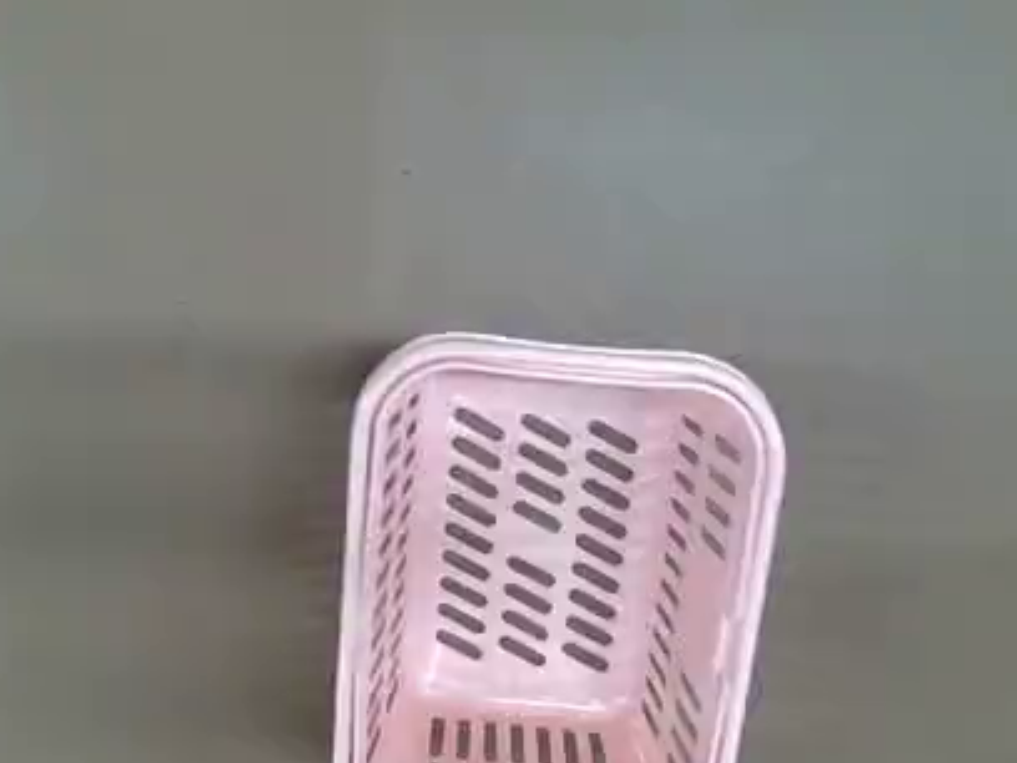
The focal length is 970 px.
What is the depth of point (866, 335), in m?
0.576
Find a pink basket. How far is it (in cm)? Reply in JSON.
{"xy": [564, 504], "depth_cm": 60.7}
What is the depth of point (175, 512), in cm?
61.9
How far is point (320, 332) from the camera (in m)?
0.589
